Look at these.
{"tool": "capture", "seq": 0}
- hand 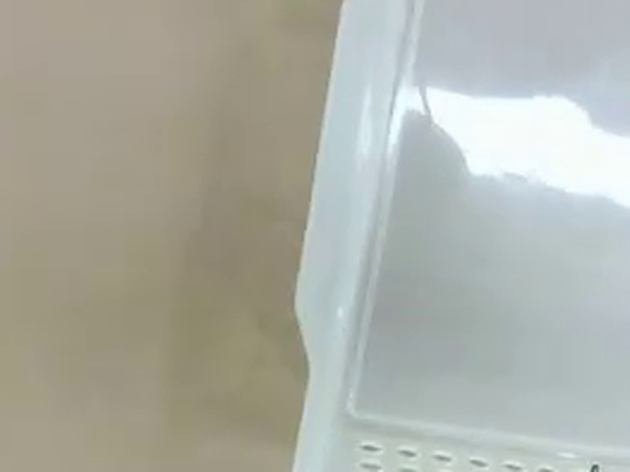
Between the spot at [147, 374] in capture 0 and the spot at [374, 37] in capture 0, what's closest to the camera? the spot at [374, 37] in capture 0
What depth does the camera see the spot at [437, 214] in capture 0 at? 27.2 cm
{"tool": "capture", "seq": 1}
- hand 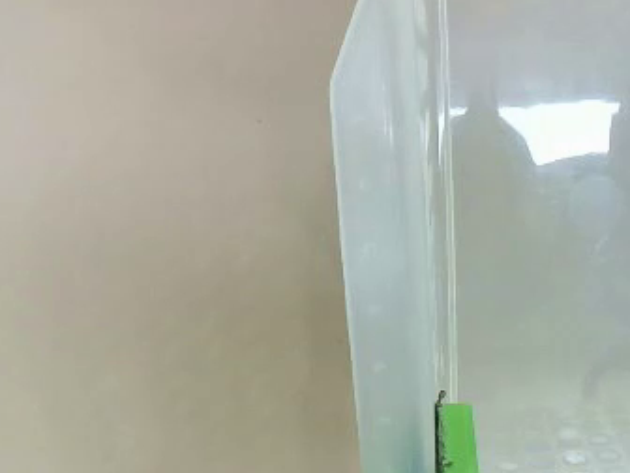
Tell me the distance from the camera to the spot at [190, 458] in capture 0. 29.1 cm
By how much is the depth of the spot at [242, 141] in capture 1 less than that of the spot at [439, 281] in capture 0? 5.5 cm
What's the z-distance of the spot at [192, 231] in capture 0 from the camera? 27.6 cm
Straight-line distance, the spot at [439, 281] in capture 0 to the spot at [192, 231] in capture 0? 8.1 cm
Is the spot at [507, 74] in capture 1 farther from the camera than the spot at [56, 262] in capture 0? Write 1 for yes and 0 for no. 0
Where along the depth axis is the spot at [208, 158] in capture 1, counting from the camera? 22.5 cm
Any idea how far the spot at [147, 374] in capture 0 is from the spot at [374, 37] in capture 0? 14.7 cm
